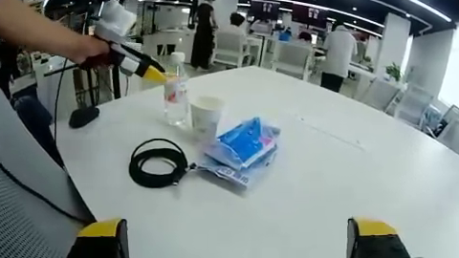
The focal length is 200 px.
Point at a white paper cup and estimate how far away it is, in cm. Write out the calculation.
Position in the image: (206, 107)
Endpoints: (191, 119), (219, 119)
Size in the image = 219 - 191 = 28 px
Physical size ≈ 6.1 cm
Distance from the camera = focal length · physical size / size in the image = 200 · 6.1 / 28 = 43.6 cm
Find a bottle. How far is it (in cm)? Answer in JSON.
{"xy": [176, 91], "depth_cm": 44.1}
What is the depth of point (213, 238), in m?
0.25
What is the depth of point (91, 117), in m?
0.44
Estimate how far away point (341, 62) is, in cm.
226.9
